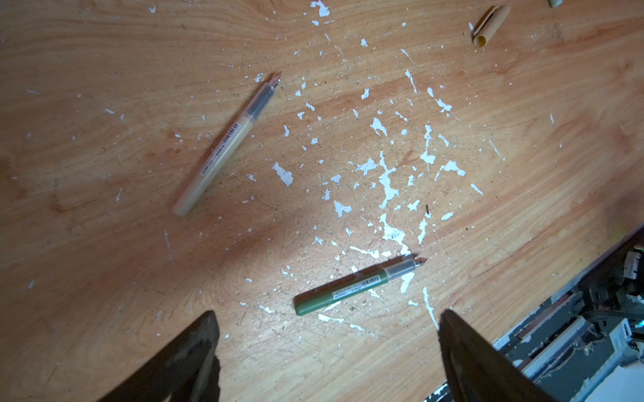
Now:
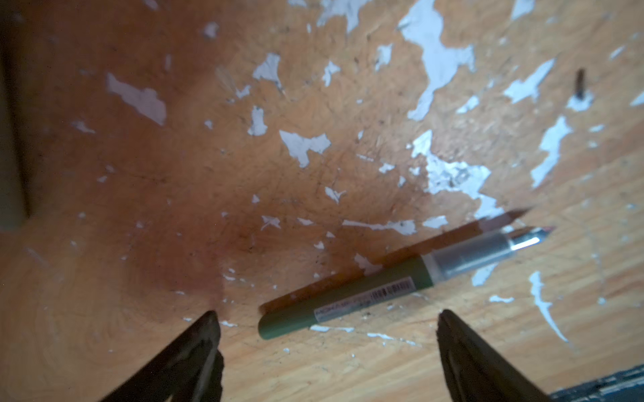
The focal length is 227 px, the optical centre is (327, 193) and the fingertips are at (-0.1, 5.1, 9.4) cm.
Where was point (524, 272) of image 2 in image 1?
[420, 287]
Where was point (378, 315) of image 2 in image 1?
[358, 309]
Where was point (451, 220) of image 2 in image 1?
[392, 253]
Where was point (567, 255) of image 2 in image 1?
[434, 279]
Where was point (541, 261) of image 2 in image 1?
[426, 281]
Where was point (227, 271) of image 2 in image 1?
[285, 267]
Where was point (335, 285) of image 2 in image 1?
[339, 285]
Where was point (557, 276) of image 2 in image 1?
[432, 291]
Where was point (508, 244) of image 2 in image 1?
[413, 264]
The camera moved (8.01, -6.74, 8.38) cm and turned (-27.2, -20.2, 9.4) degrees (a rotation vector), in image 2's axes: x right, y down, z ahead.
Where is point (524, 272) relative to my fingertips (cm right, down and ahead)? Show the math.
Match in image 1: (420, 287)
Lens distortion: small
Without the rotation = (420, 287) rotated by (27.2, 20.2, -9.4) degrees = (532, 156)
Parallax in y = 156 - 272 = -116 px
Pixels from centre = 156 - 193 = -37 px
Depth = (focal length * move down - pixels from centre * move ahead) / parallax = (227 * (-6.74) - (-37) * 8.38) / (-116) = (-1529.98 - (-310.06)) / (-116) = -1219.92 / (-116) = 10.5 cm
Right of the camera: about 9.1 cm
Down from the camera: about 3.5 cm
From the fingertips = (right, down, depth) - fingertips = (9.1, 3.5, 10.5) - (-0.1, 5.1, 9.4) = (9.2, -1.6, 1.1) cm
Between the fingers? no
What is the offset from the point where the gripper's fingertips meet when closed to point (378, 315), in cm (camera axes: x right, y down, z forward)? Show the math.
Match in image 1: (358, 309)
Lens distortion: small
Without the rotation = (358, 309) rotated by (27.2, 20.2, -9.4) degrees = (450, 185)
Parallax in y = 185 - 315 = -130 px
Pixels from centre = 185 - 193 = -8 px
Depth = (focal length * move down - pixels from centre * move ahead) / parallax = (227 * (-6.74) - (-8) * 8.38) / (-130) = (-1529.98 - (-67.04)) / (-130) = -1462.94 / (-130) = 11.3 cm
Right of the camera: about 2.5 cm
Down from the camera: about 5.8 cm
From the fingertips = (right, down, depth) - fingertips = (2.5, 5.8, 11.3) - (-0.1, 5.1, 9.4) = (2.6, 0.7, 1.9) cm
Between the fingers? maybe
